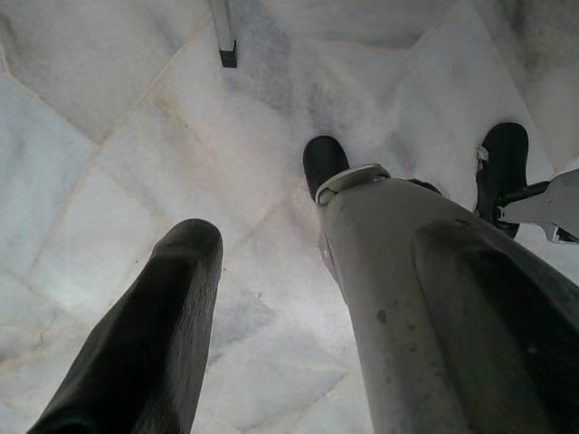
Looking through the camera, the spot at pixel (303,107) is about 55.5 centimetres away.
Looking through the camera, the spot at pixel (267,71) is about 54.3 centimetres away.
Along the camera's viewing axis, the spot at pixel (433,98) is 55.2 centimetres out.
